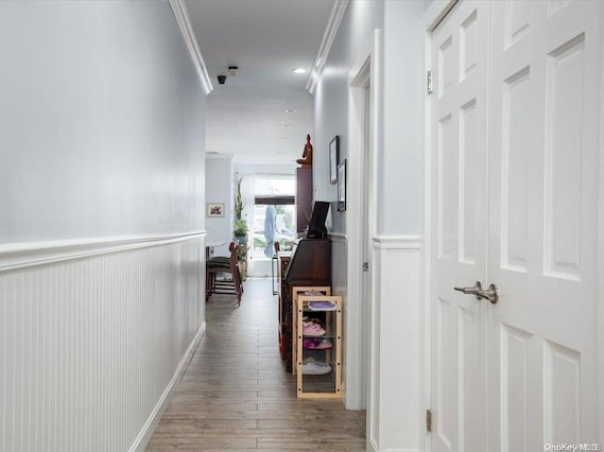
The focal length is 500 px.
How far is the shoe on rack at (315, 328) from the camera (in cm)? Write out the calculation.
Endpoints: (302, 330), (325, 330)
Real span ≈ 16.0 cm
Apparent span = 325 - 302 = 23 px
Distance from the camera = focal length × real span / apparent span = 500 × 16.0 / 23 = 347.8 cm
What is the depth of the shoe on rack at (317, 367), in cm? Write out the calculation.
Endpoints: (302, 367), (332, 367)
Real span ≈ 21.6 cm
Apparent span = 332 - 302 = 30 px
Distance from the camera = focal length × real span / apparent span = 500 × 21.6 / 30 = 360.0 cm
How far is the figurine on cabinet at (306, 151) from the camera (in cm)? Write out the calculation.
Endpoints: (310, 135), (299, 164)
Real span ≈ 35.5 cm
Apparent span = √((310 - 299)² + (164 - 135)²) = 31 px
Distance from the camera = focal length × real span / apparent span = 500 × 35.5 / 31 = 572.6 cm
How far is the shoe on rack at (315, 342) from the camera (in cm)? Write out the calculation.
Endpoints: (303, 343), (332, 343)
Real span ≈ 20.4 cm
Apparent span = 332 - 303 = 29 px
Distance from the camera = focal length × real span / apparent span = 500 × 20.4 / 29 = 351.7 cm
